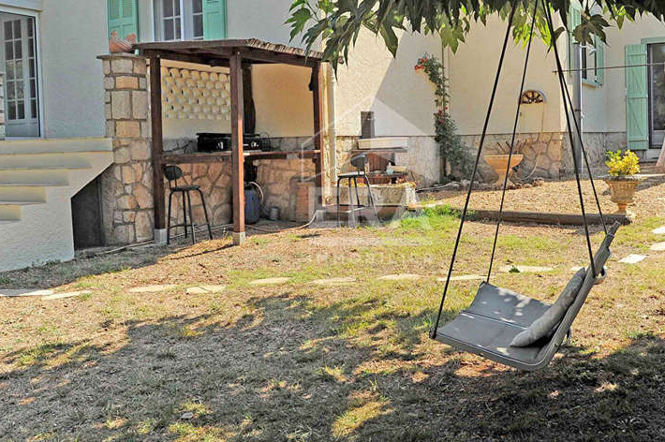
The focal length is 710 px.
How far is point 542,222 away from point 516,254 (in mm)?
1934

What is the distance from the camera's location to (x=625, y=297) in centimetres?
506

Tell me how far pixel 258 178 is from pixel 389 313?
17.8 feet

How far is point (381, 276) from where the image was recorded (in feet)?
20.4

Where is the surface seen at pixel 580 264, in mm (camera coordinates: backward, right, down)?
(-6266, 2224, 389)

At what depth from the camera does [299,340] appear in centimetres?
453

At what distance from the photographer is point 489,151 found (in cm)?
1287

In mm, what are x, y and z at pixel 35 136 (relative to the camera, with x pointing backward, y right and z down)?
(-11369, -4680, -1351)

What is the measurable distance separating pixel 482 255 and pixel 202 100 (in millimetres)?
4506

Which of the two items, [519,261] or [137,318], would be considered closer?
[137,318]

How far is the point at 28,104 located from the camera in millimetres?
11440

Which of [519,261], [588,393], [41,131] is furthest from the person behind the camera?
[41,131]

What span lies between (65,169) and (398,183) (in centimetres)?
455

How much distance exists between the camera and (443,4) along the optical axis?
2742 millimetres

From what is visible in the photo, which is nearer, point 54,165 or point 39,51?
point 54,165

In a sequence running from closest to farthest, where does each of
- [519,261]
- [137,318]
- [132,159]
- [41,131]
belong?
1. [137,318]
2. [519,261]
3. [132,159]
4. [41,131]

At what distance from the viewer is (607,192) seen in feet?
33.9

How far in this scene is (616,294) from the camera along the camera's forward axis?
5142mm

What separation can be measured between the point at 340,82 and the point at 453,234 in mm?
3102

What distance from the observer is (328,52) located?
2.52 meters

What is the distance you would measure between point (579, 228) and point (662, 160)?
481 cm

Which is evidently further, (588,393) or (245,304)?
(245,304)

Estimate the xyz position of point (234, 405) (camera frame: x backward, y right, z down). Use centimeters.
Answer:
(-352, -47, 89)
